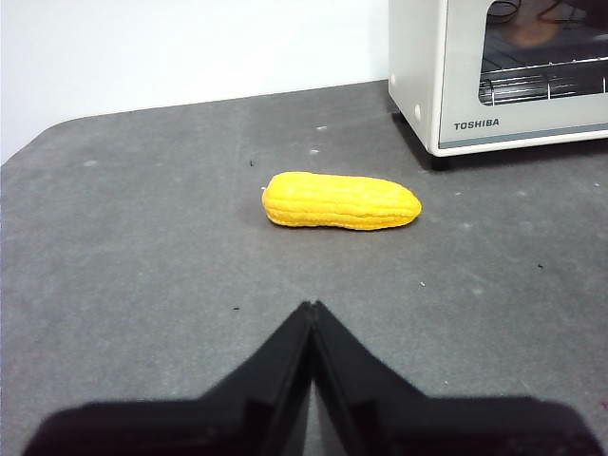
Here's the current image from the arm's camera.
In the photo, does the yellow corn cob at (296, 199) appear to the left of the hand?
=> Yes
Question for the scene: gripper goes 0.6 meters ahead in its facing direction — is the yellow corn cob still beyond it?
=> No
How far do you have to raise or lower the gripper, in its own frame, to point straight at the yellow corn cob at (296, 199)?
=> Down by 0.032 meters
